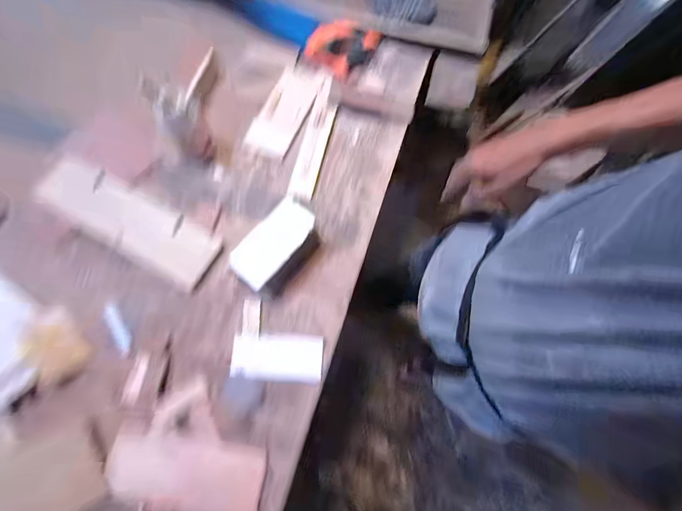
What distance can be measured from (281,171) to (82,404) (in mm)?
553

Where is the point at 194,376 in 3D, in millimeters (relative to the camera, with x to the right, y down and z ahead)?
(-277, 229, 594)

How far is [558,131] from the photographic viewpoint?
36.2 cm

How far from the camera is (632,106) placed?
325mm

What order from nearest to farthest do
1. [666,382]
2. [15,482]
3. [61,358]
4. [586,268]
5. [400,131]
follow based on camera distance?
[666,382] → [586,268] → [15,482] → [61,358] → [400,131]

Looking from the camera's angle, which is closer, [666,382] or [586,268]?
[666,382]

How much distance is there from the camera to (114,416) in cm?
50.4

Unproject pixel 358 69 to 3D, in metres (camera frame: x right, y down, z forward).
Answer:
(0.041, -0.447, 0.752)

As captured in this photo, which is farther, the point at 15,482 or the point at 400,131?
the point at 400,131

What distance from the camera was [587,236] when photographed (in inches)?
10.40

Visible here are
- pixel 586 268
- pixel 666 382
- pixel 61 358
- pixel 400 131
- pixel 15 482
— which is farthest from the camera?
pixel 400 131

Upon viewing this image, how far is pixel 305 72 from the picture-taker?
2.396ft

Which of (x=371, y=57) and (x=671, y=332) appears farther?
(x=371, y=57)

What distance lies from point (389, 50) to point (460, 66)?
0.189m

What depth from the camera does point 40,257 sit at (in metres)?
0.631

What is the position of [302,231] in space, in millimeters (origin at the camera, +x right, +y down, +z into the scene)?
(-72, -44, 585)

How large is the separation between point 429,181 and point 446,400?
0.483 metres

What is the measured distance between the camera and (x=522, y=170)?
389 millimetres

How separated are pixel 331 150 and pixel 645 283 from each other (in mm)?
614

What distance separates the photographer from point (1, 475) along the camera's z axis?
473 millimetres

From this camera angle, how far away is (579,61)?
3.914 feet

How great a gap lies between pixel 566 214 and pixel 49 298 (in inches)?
33.65

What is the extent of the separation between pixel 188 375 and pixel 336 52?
2.558ft
